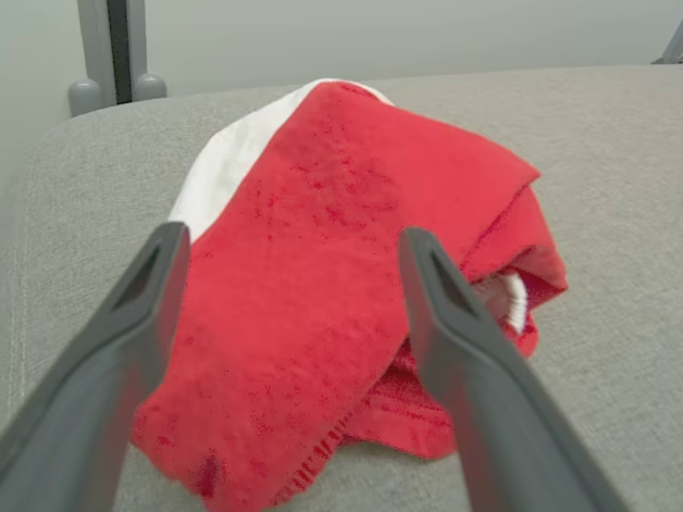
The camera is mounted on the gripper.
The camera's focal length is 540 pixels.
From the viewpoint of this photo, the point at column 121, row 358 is 2.9 in away.
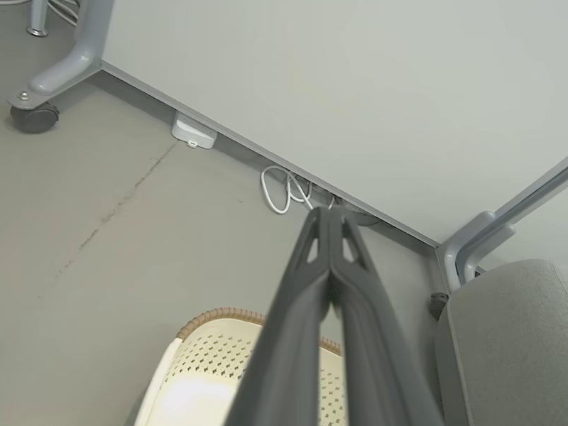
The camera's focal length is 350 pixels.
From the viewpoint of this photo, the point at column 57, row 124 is 27.2 in away.
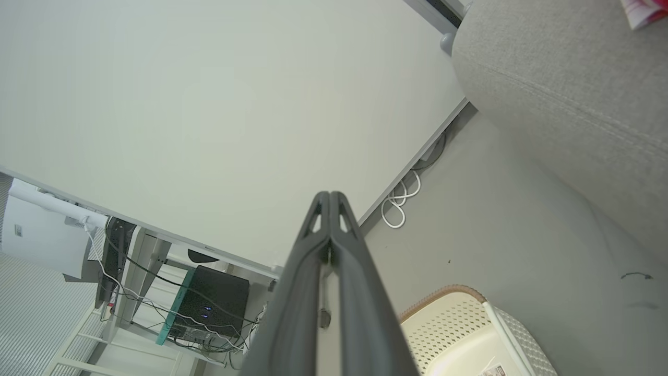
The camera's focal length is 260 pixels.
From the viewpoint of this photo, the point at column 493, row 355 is 17.2 in away.
